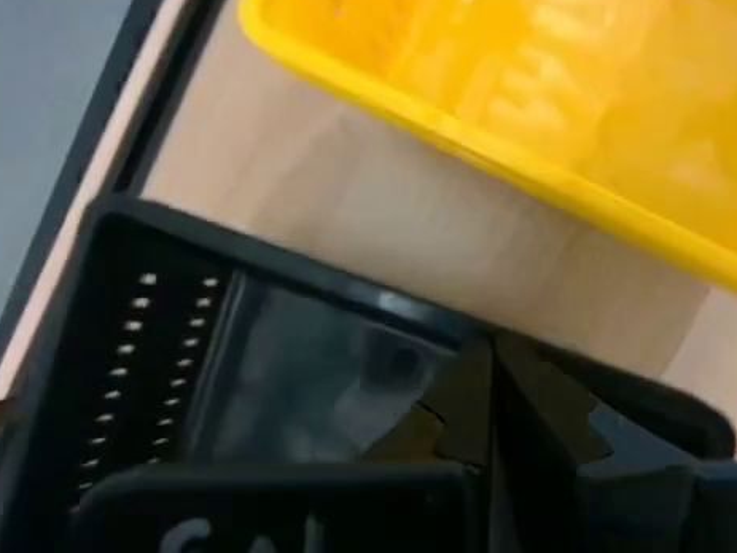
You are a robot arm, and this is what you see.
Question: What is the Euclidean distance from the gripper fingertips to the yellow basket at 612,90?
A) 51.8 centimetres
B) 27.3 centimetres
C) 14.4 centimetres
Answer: C)

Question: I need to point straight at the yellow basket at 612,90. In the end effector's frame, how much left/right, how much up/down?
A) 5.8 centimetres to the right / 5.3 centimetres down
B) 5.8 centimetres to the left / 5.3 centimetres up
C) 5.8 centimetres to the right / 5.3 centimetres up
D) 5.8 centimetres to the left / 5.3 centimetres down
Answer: C)

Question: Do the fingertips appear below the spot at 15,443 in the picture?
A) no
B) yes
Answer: A)

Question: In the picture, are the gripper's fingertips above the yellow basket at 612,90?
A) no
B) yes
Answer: A)

